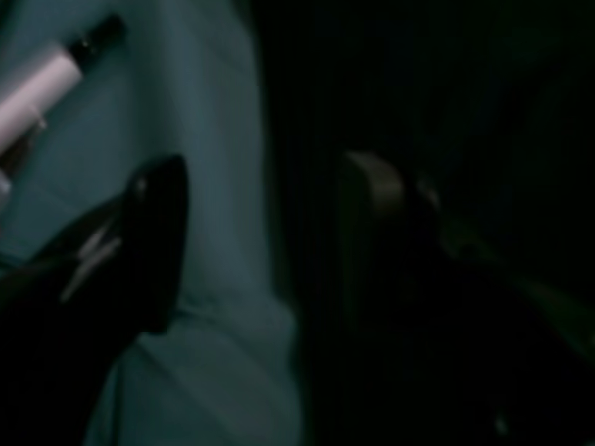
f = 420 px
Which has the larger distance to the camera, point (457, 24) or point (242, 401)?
point (457, 24)
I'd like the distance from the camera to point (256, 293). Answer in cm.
about 23.3 centimetres
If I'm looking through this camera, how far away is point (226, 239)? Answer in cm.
about 23.4 centimetres
